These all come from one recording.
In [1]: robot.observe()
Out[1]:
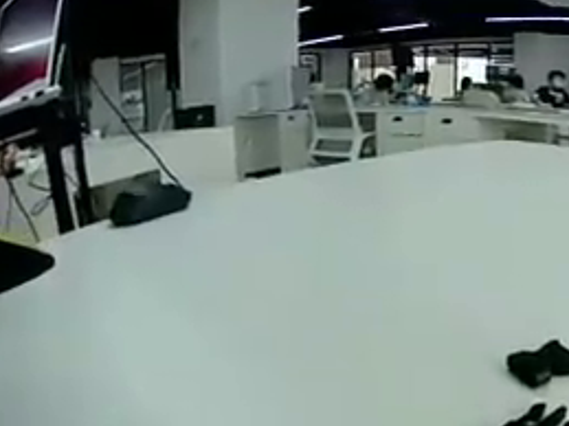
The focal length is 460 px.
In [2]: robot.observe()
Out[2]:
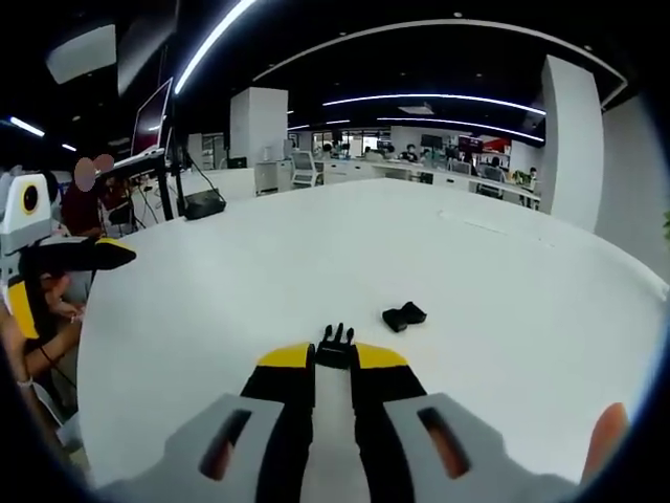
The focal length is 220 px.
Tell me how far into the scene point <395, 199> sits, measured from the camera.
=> About 20 inches
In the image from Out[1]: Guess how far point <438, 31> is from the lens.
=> About 193 inches
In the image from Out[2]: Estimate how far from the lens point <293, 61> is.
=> About 104 inches
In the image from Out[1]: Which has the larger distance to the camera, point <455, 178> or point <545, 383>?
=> Point <455, 178>
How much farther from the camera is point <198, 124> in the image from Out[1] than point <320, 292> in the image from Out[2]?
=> 174 inches
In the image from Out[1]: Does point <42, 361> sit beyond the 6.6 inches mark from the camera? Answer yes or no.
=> Yes
